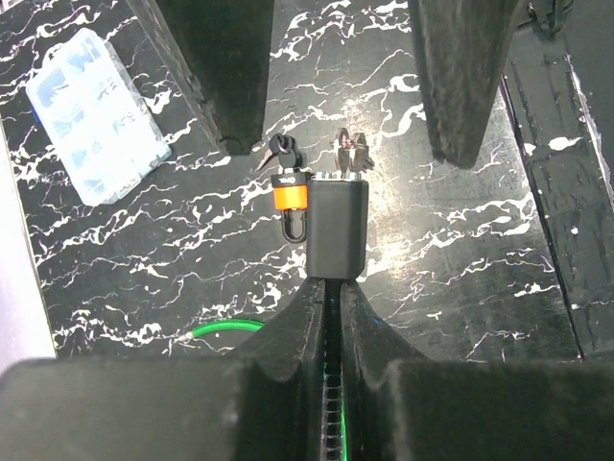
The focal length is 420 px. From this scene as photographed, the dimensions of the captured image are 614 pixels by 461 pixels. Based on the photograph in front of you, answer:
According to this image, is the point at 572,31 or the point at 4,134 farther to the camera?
the point at 4,134

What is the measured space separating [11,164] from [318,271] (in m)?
0.73

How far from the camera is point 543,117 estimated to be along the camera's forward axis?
40.9 cm

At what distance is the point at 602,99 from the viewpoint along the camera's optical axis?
0.39m

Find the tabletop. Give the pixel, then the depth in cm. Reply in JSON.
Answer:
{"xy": [477, 250], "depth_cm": 43.5}

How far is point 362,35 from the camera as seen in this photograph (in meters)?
0.48

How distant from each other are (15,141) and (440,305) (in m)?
0.68

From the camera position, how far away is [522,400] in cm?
3.0

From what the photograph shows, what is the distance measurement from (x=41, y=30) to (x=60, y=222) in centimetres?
29.0

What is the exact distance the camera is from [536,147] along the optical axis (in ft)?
1.35

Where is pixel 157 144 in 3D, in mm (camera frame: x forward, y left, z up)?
(559, 193, 112)

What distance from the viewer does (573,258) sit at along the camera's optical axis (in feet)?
1.32

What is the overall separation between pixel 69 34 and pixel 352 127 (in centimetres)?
46.0

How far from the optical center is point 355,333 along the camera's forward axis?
0.09 metres

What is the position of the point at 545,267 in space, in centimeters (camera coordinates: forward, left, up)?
(41.1, -24.8, -3.8)

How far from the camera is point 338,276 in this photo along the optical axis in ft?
0.41

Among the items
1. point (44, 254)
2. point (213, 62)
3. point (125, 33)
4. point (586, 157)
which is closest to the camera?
point (213, 62)

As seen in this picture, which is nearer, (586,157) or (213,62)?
(213,62)
